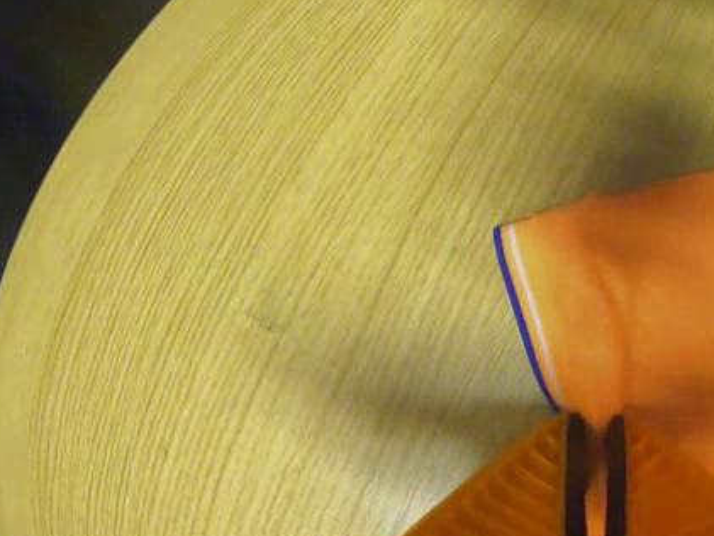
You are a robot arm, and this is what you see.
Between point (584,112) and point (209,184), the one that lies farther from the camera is point (209,184).
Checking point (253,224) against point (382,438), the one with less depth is point (382,438).
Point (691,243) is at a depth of 13.9 cm.
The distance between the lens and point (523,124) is 17.0 cm.
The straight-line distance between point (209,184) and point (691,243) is 17.7 cm.
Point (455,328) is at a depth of 16.3 cm.
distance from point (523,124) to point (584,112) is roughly 2.1 cm
